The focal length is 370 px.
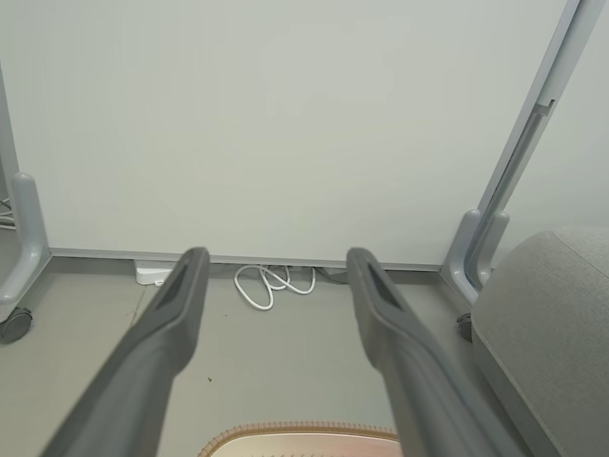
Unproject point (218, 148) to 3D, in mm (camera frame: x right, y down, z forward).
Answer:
(-165, -155, 706)

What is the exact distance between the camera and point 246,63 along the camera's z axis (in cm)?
63.7

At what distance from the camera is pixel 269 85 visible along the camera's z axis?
0.66 m

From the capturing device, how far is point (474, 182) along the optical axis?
84.2cm

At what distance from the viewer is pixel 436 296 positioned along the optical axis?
38.26 inches

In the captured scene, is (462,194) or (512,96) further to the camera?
(462,194)

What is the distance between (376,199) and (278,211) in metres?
0.22

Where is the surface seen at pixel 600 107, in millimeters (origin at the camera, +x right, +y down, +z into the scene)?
(635, -260, 790)

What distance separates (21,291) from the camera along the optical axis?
64.9 cm

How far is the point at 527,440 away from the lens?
0.57 meters

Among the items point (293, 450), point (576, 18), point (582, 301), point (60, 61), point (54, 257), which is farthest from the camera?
point (54, 257)

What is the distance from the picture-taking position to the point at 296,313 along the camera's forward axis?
82.4 cm

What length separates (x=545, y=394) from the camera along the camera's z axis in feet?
1.74

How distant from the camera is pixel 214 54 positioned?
2.045 ft

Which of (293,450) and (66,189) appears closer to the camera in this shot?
(293,450)

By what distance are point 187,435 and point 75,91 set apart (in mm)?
598

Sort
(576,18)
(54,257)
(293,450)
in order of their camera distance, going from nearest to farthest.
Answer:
(293,450)
(576,18)
(54,257)

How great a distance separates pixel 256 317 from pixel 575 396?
0.56 metres

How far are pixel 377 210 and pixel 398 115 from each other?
21.2 centimetres

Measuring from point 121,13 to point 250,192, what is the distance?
0.38 metres

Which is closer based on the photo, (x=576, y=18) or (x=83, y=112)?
(x=83, y=112)

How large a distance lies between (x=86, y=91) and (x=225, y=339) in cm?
51.9

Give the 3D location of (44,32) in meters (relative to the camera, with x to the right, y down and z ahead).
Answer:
(-0.417, -0.316, 0.563)
